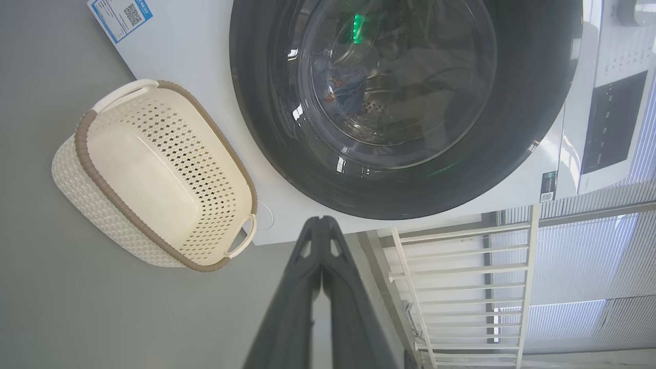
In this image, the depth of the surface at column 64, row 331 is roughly 29 centimeters.
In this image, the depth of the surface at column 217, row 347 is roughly 49 centimeters.
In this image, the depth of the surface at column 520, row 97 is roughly 32 centimeters.
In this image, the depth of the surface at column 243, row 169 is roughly 50 centimeters.
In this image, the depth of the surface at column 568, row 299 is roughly 141 centimeters.
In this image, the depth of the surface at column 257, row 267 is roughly 67 centimeters.
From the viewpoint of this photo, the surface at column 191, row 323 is 46 centimeters away.
